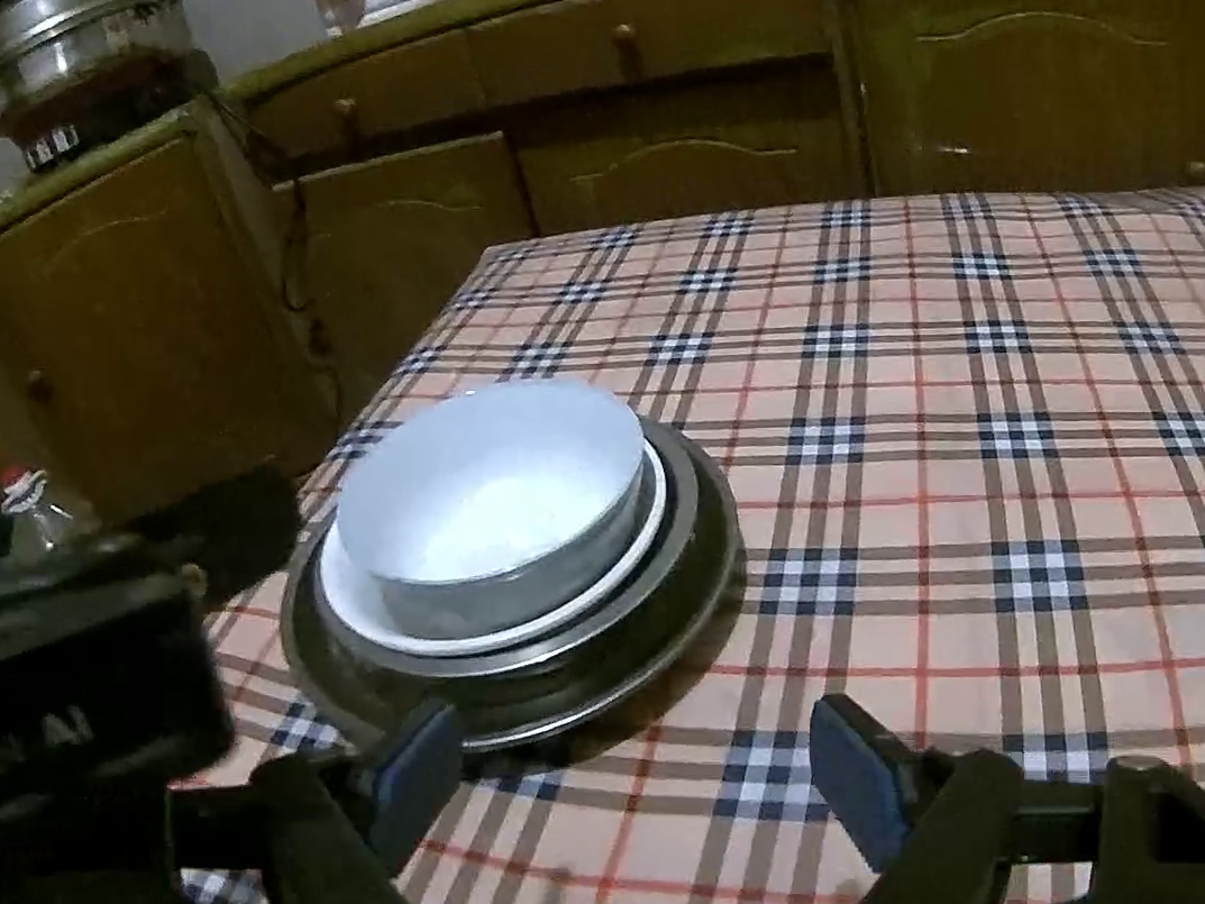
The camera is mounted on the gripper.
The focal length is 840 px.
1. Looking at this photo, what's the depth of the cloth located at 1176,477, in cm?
33.7 cm
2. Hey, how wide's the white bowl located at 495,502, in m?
0.119 m
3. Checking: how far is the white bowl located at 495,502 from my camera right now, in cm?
34.5 cm
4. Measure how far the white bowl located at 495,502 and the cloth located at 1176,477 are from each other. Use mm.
316 mm
